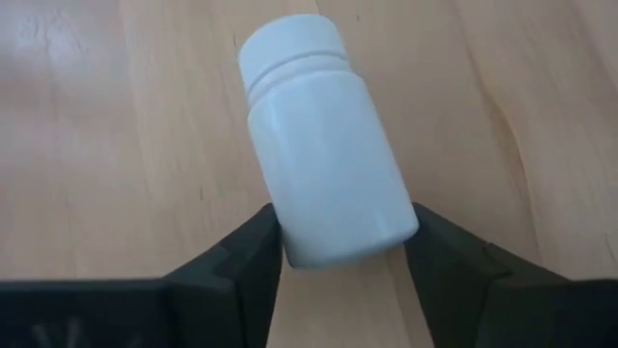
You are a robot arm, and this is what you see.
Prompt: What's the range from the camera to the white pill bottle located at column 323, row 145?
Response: 9.1 centimeters.

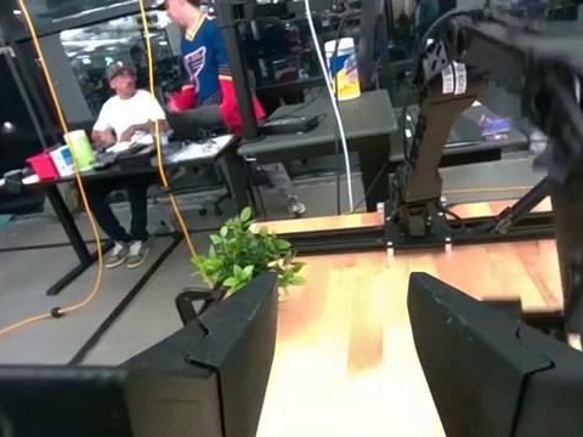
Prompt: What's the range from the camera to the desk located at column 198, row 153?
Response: 206.8 centimeters.

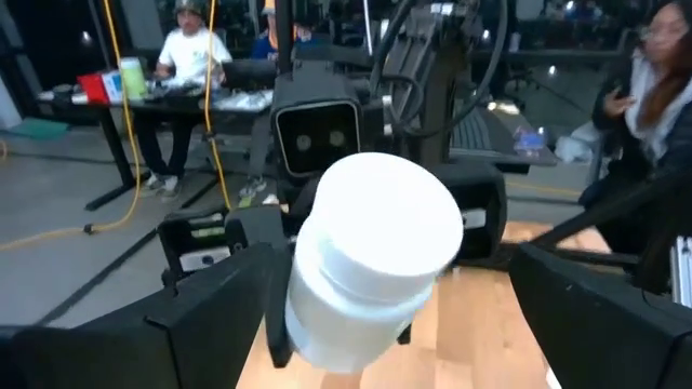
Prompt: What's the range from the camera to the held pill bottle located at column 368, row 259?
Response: 7.6 centimeters.

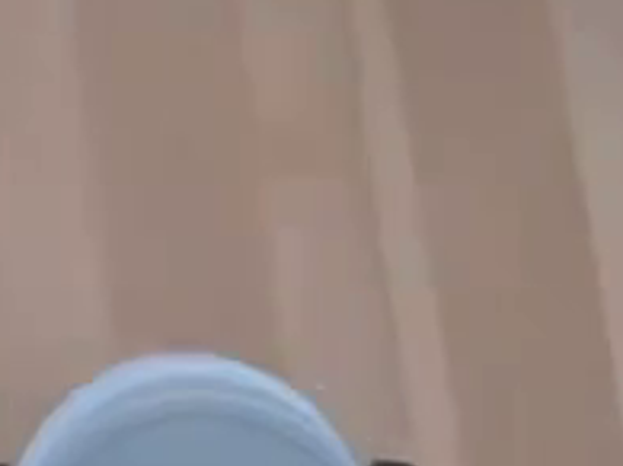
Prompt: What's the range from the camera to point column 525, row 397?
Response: 31.6 centimeters.

